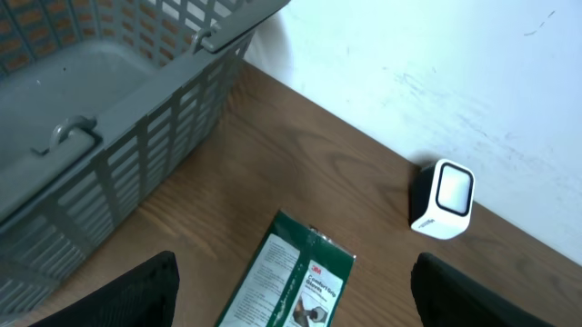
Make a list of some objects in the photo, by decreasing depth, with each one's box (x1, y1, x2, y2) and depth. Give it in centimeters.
1. black and white device: [409, 159, 475, 240], 50.5 cm
2. gray plastic basket: [0, 0, 288, 325], 41.6 cm
3. green glove package: [216, 212, 356, 327], 41.3 cm

